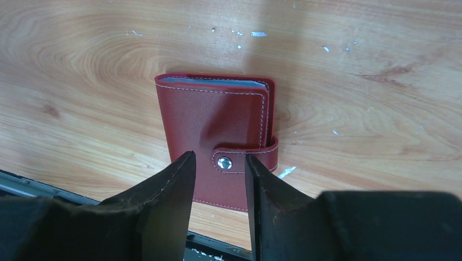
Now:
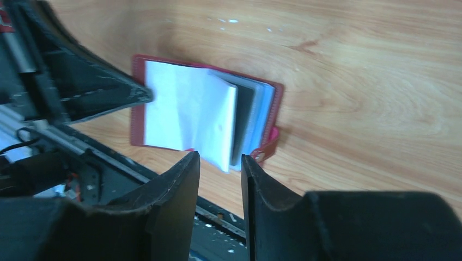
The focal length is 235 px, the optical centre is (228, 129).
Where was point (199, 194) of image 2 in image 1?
[222, 240]
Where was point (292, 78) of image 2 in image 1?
[361, 119]
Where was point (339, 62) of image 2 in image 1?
[444, 98]
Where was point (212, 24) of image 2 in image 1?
[219, 39]
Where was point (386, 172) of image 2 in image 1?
out of view
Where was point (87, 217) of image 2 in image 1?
on the gripper
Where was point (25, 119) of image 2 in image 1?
moved
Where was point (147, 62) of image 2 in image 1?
moved
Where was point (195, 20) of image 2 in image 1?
[186, 32]
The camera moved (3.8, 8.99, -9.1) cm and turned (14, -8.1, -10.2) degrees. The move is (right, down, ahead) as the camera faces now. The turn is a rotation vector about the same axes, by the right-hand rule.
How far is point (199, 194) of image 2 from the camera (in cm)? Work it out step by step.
In image 1: (222, 240)
Lens distortion: small
With the camera's turn undone = (222, 240) rotated by (-14, 8.1, 10.2) degrees = (228, 321)
Shift in y = 321 - 194 = 127 px
Pixels from centre = 321 - 129 = 192 px
Depth = (focal length * move down - pixels from centre * move ahead) / shift = (235 * 8.99 - 192 * (-9.1)) / 127 = (2112.65 - (-1747.2)) / 127 = 3859.85 / 127 = 30.4 cm
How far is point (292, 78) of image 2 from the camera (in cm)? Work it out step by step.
In image 1: (361, 119)
Lens distortion: small
With the camera's turn undone = (361, 119) rotated by (-14, 8.1, 10.2) degrees = (409, 209)
Shift in y = 209 - 78 = 131 px
Pixels from centre = 209 - 129 = 80 px
Depth = (focal length * move down - pixels from centre * move ahead) / shift = (235 * 8.99 - 80 * (-9.1)) / 131 = (2112.65 - (-728)) / 131 = 2840.65 / 131 = 21.7 cm
